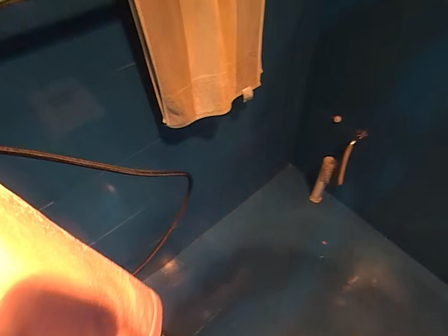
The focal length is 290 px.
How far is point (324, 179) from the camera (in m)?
1.40
